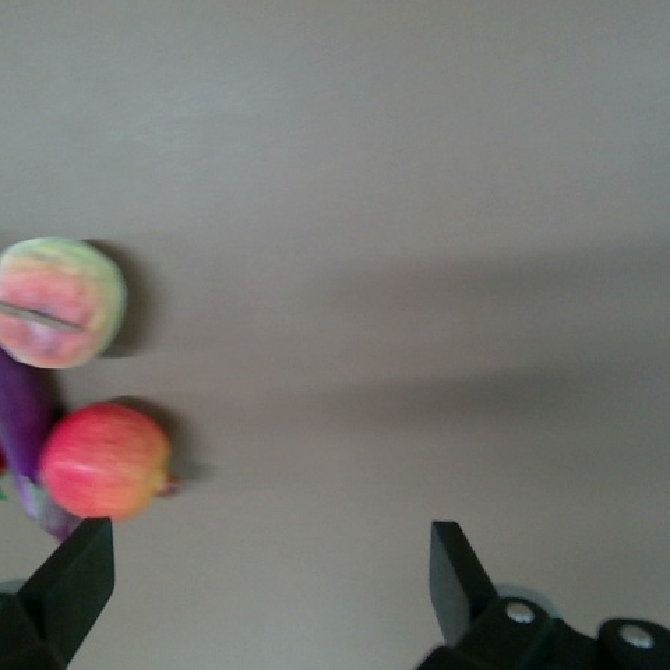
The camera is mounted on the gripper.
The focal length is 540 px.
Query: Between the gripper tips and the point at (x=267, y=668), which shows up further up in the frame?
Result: the gripper tips
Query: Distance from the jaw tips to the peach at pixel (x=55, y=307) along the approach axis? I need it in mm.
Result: 152 mm
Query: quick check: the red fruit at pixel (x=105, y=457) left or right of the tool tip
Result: left
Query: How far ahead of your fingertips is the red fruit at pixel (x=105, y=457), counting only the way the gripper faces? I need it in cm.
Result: 16.5 cm
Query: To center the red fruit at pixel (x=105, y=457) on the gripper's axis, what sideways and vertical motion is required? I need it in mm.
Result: left by 114 mm and down by 33 mm
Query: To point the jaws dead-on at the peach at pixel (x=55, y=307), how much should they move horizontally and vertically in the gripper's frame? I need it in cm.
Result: left by 13.4 cm and up by 5.9 cm
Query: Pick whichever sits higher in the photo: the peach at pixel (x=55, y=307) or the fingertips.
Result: the peach at pixel (x=55, y=307)
